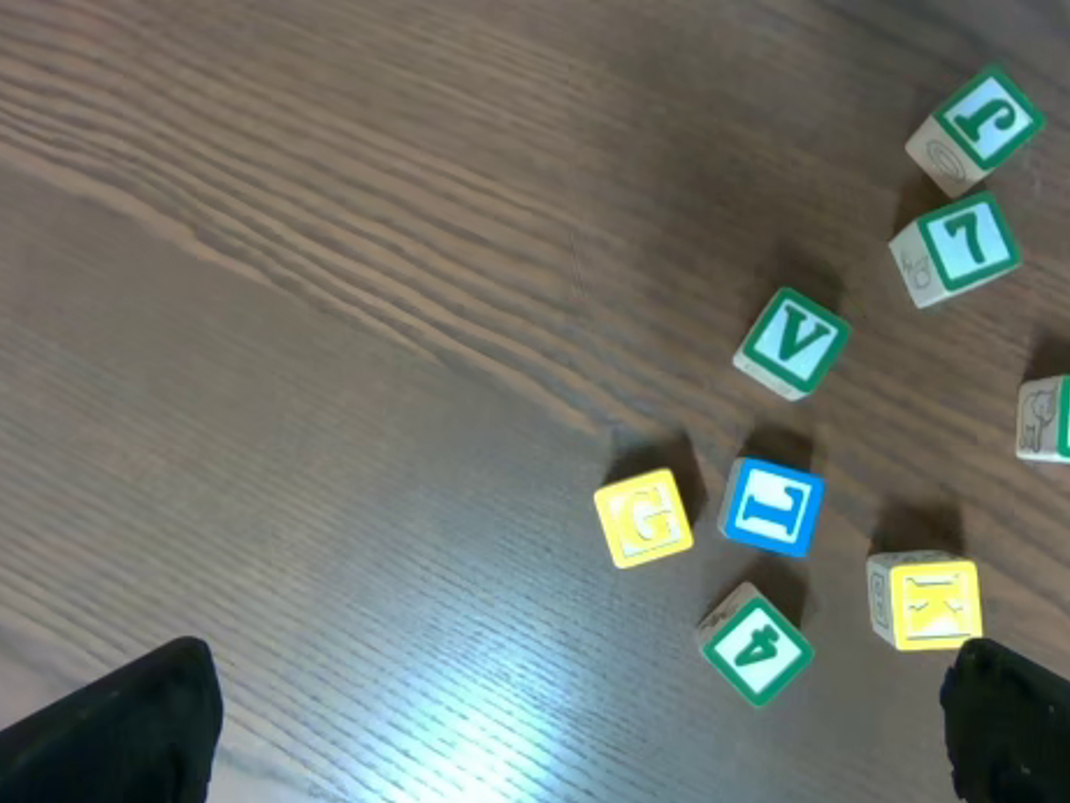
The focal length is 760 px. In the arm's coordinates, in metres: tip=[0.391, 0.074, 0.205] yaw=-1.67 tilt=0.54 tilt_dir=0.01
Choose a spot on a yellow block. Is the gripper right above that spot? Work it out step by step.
Yellow block: pixel (639, 502)
Where the gripper would land: (605, 549)
Offset right in the image ≈ 0.012 m
Offset up in the image ≈ 0.017 m
Image right, in the arm's axes = (cos(yaw), sin(yaw)) = (cos(-1.67), sin(-1.67)) = (-0.099, -0.995)
Image up, in the arm's axes = (-sin(yaw), cos(yaw)) = (0.995, -0.099)
Move = offset right · image right + offset up · image up = 0.012 · (-0.099, -0.995) + 0.017 · (0.995, -0.099) = (0.016, -0.014) m
Target = tip + move = (0.391, 0.074) + (0.016, -0.014) = (0.407, 0.060) m
Distance to move = √(0.016² + (-0.014)²) = 0.021 m
Lined up (within 0.02 m)? 0.021 ≥ 0.02, so no
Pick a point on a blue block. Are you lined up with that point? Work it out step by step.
Blue block: pixel (771, 502)
Where the gripper would land: (605, 549)
Offset right in the image ≈ 0.061 m
Offset up in the image ≈ 0.018 m
Image right, in the arm's axes = (cos(yaw), sin(yaw)) = (cos(-1.67), sin(-1.67)) = (-0.099, -0.995)
Image up, in the arm's axes = (-sin(yaw), cos(yaw)) = (0.995, -0.099)
Move = offset right · image right + offset up · image up = 0.061 · (-0.099, -0.995) + 0.018 · (0.995, -0.099) = (0.012, -0.062) m
Target = tip + move = (0.391, 0.074) + (0.012, -0.062) = (0.403, 0.012) m
Distance to move = √(0.012² + (-0.062)²) = 0.063 m
Lined up (within 0.02 m)? 0.063 ≥ 0.02, so no
